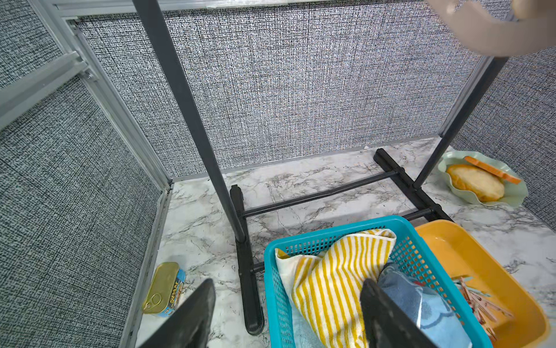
(1) How much is the distance from point (x=361, y=227) to the Spam tin at (x=164, y=289) (inches)? A rough figure will do.
Solution: 18
(2) Taking depth into account, what's the distance between point (x=224, y=42) and the orange tray at (x=469, y=250) (inches)? A rough figure will do.
Solution: 31
(3) Quick one: depth of the Spam tin at (x=164, y=289) (inches)? A rough figure will do.
Solution: 16
(4) Checking: how far is point (x=68, y=235) from point (x=450, y=228) (inches)? A rough figure will do.
Solution: 34
(5) Q: distance between point (x=433, y=280) and point (x=336, y=286) (inches)? A rough figure will do.
Solution: 8
(6) Between point (x=450, y=228) and point (x=433, y=280), what's closest to the camera?
Solution: point (x=433, y=280)
(7) Does point (x=336, y=286) appear closer to the camera than point (x=476, y=233) in this picture? (Y/N)
Solution: Y
